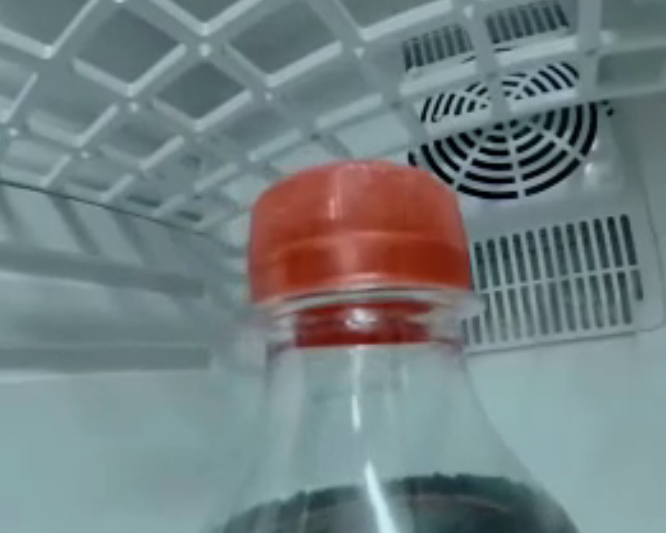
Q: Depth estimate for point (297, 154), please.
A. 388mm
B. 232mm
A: B
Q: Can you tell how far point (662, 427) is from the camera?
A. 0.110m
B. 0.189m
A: A
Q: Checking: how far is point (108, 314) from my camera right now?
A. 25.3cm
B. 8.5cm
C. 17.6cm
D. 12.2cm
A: C
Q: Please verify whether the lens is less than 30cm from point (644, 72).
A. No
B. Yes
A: B
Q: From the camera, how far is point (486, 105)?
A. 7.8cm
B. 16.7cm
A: B
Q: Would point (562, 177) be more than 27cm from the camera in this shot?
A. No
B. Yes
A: A
